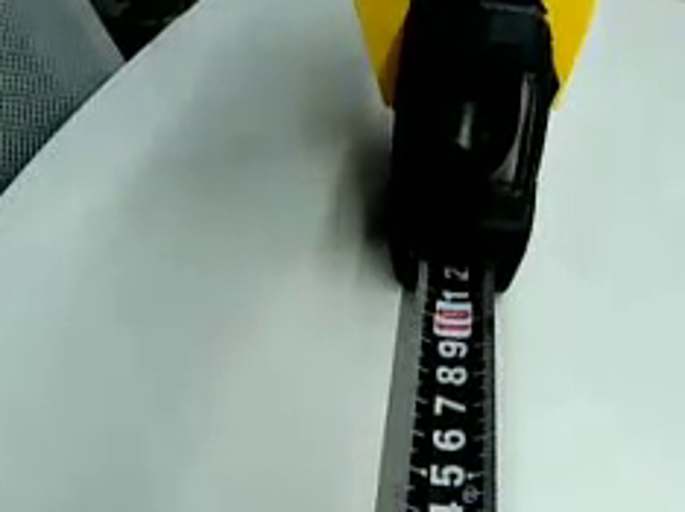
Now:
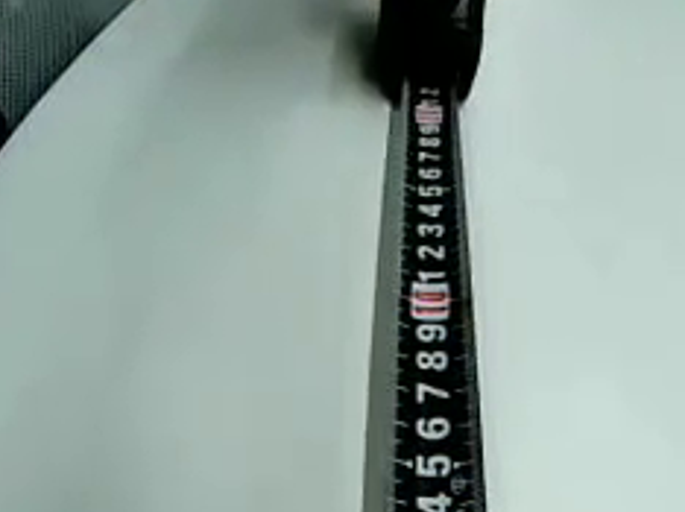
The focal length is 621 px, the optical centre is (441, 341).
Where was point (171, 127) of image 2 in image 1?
[125, 288]
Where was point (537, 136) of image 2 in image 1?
[597, 332]
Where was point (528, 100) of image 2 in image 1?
[587, 269]
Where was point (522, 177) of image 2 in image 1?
[575, 406]
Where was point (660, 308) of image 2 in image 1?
out of view
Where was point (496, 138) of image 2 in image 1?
[544, 338]
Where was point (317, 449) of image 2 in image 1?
out of view
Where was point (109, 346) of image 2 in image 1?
out of view
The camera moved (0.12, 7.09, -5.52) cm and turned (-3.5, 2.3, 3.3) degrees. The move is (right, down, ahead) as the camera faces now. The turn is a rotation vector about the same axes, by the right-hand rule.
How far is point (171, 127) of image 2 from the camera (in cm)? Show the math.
Same point in image 1: (125, 288)
Lens distortion: too large to triangulate
Depth by eye ≈ 24.3 cm
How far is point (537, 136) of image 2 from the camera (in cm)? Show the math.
Same point in image 1: (597, 332)
Lens distortion: too large to triangulate
Depth by eye ≈ 25.6 cm
